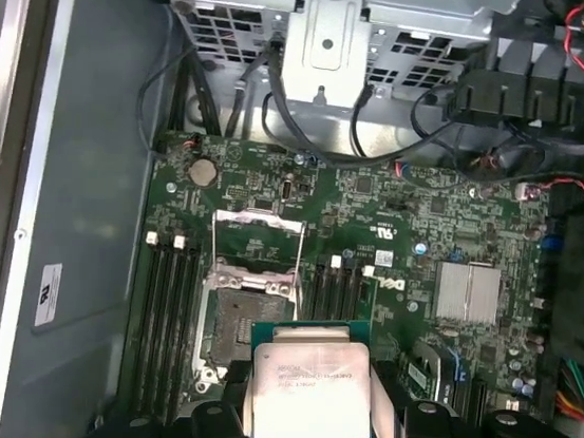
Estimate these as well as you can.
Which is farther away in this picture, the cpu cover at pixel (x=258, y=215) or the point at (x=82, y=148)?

The cpu cover at pixel (x=258, y=215)

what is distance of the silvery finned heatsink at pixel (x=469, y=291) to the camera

Approximately 12.1 in

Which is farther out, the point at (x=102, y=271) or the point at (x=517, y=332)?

The point at (x=517, y=332)

